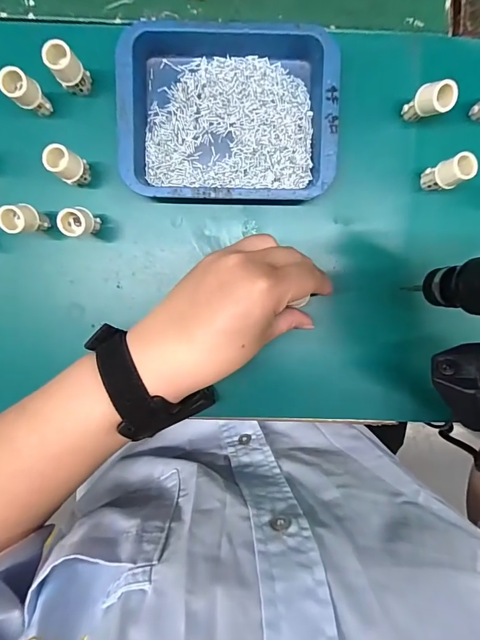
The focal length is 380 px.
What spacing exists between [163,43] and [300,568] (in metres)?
0.34

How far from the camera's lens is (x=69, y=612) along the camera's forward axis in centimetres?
19.0

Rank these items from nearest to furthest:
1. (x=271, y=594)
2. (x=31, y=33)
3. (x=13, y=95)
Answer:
(x=271, y=594) → (x=13, y=95) → (x=31, y=33)

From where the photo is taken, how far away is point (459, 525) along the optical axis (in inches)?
9.50

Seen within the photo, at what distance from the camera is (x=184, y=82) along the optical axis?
0.939ft

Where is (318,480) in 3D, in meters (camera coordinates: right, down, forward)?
(0.056, 0.115, 0.269)

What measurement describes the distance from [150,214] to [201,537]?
229 millimetres

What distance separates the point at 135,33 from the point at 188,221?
0.428 ft

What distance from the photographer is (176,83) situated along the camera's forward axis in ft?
0.94

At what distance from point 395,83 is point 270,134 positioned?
107 millimetres

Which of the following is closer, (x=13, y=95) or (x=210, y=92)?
(x=13, y=95)

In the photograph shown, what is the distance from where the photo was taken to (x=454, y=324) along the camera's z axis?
31.6 cm

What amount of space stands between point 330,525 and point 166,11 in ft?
1.23

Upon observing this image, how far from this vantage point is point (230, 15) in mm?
284

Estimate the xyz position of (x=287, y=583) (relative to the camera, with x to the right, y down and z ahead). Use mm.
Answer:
(23, 126, 180)

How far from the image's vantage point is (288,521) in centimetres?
21.5

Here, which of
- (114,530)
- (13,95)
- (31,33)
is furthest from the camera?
(31,33)

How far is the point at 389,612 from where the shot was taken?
17.3 centimetres

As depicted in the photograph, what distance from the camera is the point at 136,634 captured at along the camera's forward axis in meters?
0.16

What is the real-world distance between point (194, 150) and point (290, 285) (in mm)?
141

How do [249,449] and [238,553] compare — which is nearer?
[238,553]

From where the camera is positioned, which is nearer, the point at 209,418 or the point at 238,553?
the point at 238,553

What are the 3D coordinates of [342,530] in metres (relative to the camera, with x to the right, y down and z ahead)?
(0.058, 0.119, 0.214)
